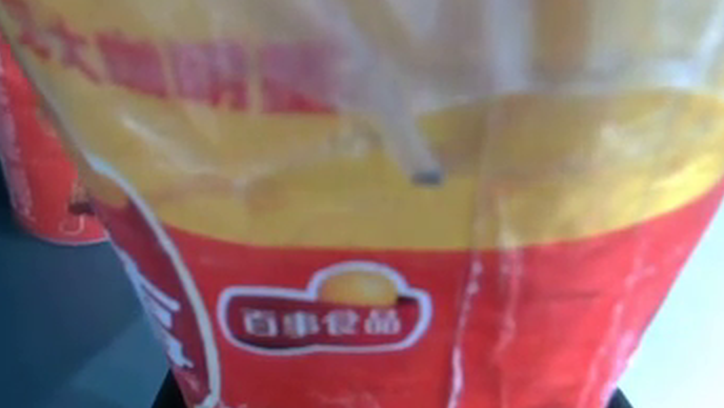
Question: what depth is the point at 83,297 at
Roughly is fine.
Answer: 11in, roughly.

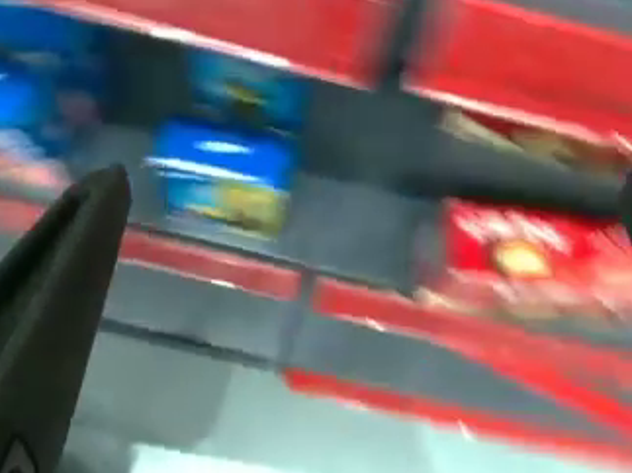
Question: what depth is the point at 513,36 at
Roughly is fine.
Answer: 8in, roughly.

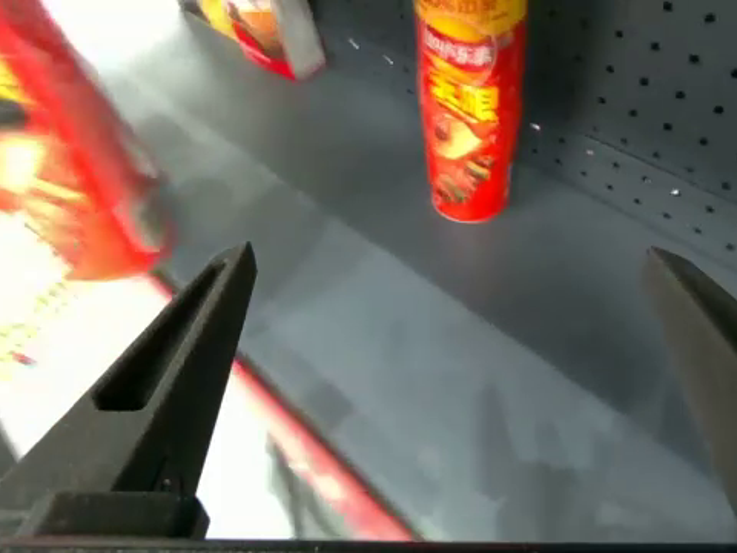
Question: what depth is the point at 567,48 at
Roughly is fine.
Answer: 14in, roughly.

